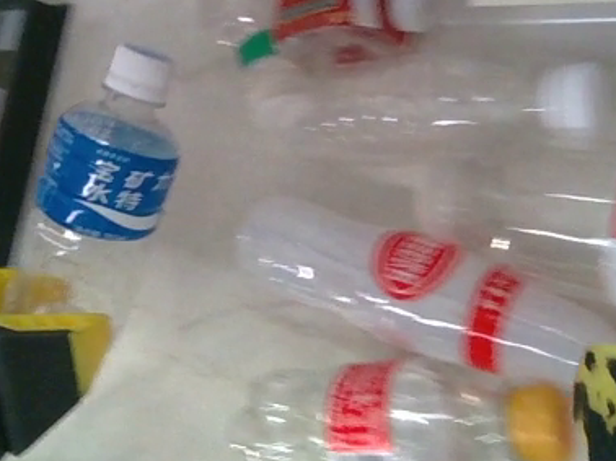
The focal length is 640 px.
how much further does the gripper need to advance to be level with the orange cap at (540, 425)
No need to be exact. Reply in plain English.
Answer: For the fingertips to be even with the orange cap at (540, 425), the arm must advance 10 centimeters.
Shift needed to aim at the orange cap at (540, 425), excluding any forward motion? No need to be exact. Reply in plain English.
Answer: The end effector points straight at the orange cap at (540, 425) after shifting 11 centimeters right and 13 centimeters down.
